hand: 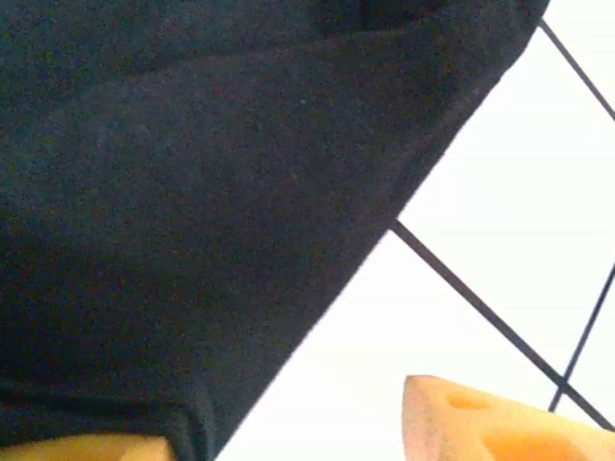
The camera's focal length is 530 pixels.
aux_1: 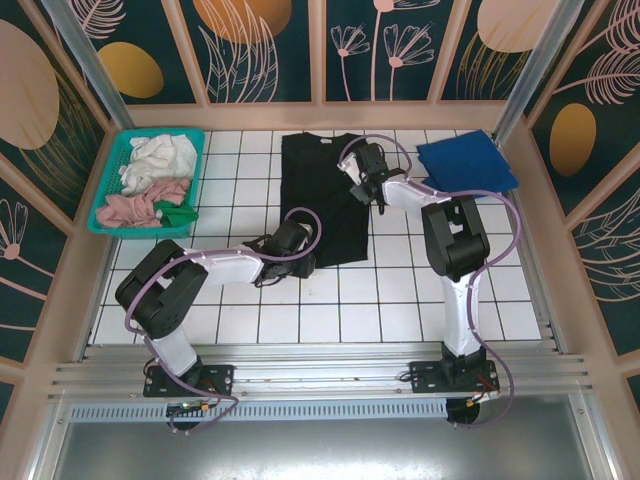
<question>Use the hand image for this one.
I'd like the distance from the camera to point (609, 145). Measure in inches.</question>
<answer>8.0 in</answer>
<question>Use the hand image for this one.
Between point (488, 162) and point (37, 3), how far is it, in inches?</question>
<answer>5.4 in</answer>
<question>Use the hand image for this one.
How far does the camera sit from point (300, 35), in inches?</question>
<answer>5.4 in</answer>
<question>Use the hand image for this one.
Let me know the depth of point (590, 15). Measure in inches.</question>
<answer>7.9 in</answer>
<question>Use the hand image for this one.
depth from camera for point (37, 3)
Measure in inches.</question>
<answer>4.3 in</answer>
